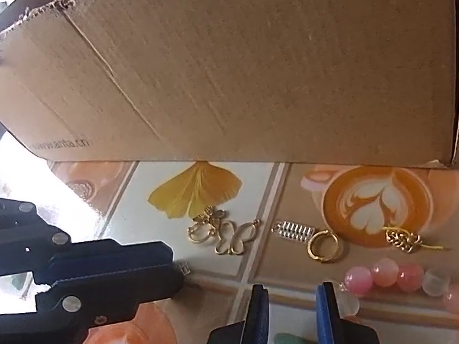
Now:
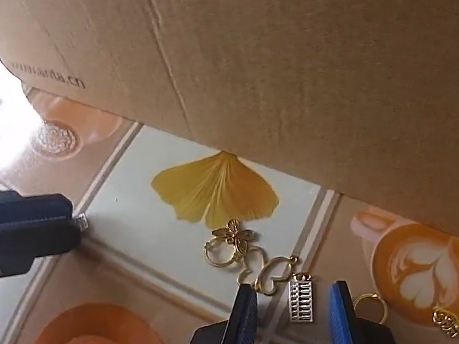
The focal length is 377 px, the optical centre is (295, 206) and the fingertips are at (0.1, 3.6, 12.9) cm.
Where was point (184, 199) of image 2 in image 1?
[172, 203]
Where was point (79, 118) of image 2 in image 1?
[92, 171]
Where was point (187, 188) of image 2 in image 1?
[174, 195]
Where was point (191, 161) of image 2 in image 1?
[176, 176]
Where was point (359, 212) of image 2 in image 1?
[307, 173]
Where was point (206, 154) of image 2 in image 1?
[185, 167]
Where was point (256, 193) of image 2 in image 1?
[224, 182]
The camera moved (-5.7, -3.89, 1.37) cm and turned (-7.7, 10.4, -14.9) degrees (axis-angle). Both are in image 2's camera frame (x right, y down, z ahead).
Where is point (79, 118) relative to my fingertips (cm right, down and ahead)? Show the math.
Same point in image 1: (92, 171)
Lens distortion: too large to triangulate
Depth ≈ 18.3 cm
Right of the camera ≈ -12.2 cm
Down from the camera ≈ -5.0 cm
Offset = (right, down, depth) − fingertips = (-12.2, -5.0, 18.3) − (0.1, 3.6, 12.9) = (-12.3, -8.6, 5.4) cm
Is that point where the fingertips would close? no
